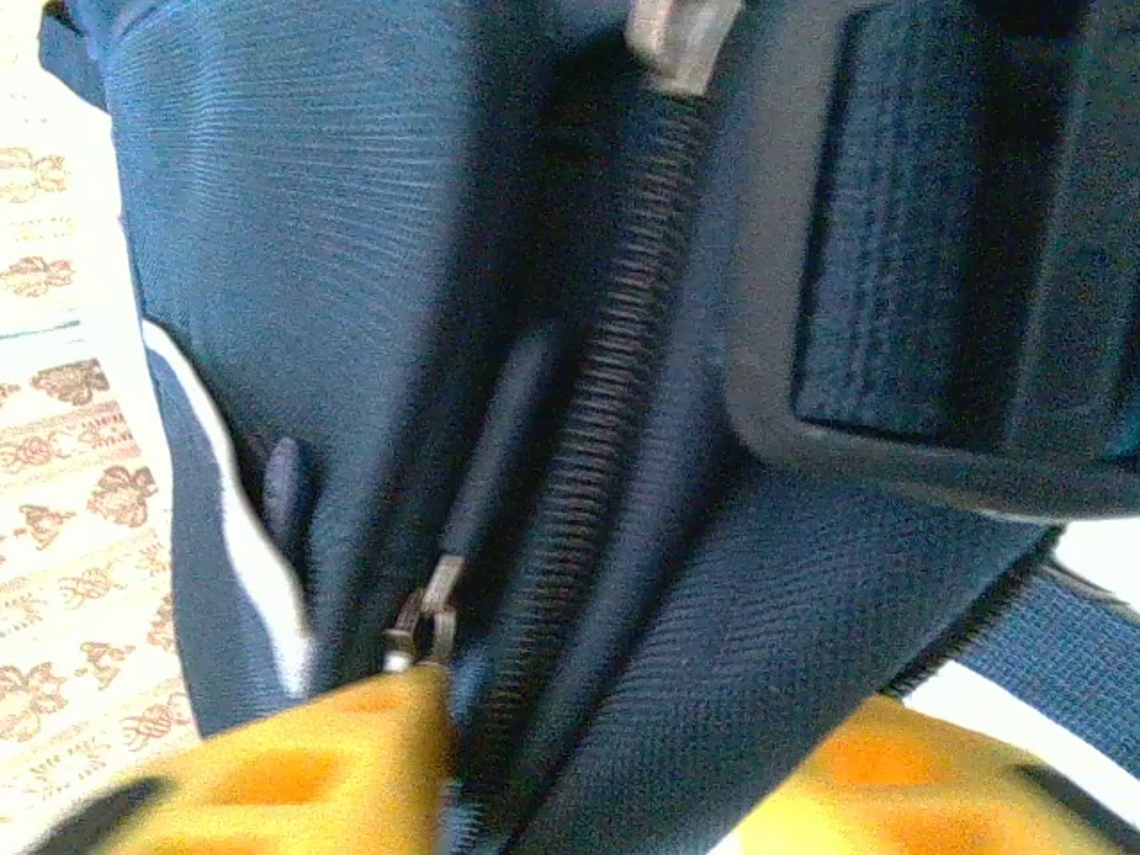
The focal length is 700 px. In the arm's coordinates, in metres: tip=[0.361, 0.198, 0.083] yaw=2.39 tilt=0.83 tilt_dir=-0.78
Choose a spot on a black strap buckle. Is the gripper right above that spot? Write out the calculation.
Black strap buckle: at (1042, 467)
Going straight down, the gripper lands at: (584, 692)
Gap right in the image ≈ 0.042 m
Gap up in the image ≈ 0.046 m
Image right, in the arm's axes = (cos(yaw), sin(yaw)) = (cos(2.39), sin(2.39)) = (-0.731, 0.683)
Image up, in the arm's axes = (-sin(yaw), cos(yaw)) = (-0.683, -0.731)
Move = gap right · image right + gap up · image up = 0.042 · (-0.731, 0.683) + 0.046 · (-0.683, -0.731) = (-0.062, -0.005) m
Goal = tip + move = (0.361, 0.198) + (-0.062, -0.005) = (0.299, 0.193) m
Distance to move = √((-0.062)² + (-0.005)²) = 0.062 m
Lined up (within 0.02 m)? 0.062 ≥ 0.02, so no
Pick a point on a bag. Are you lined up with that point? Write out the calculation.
Bag: at (647, 455)
Going straight down, the gripper lands at: (584, 692)
Gap right in the image ≈ 0.007 m
Gap up in the image ≈ 0.037 m
Image right, in the arm's axes = (cos(yaw), sin(yaw)) = (cos(2.39), sin(2.39)) = (-0.731, 0.683)
Image up, in the arm's axes = (-sin(yaw), cos(yaw)) = (-0.683, -0.731)
Move = gap right · image right + gap up · image up = 0.007 · (-0.731, 0.683) + 0.037 · (-0.683, -0.731) = (-0.030, -0.022) m
Goal = tip + move = (0.361, 0.198) + (-0.030, -0.022) = (0.331, 0.176) m
Distance to move = √((-0.030)² + (-0.022)²) = 0.037 m
Lined up (within 0.02 m)? 0.037 ≥ 0.02, so no
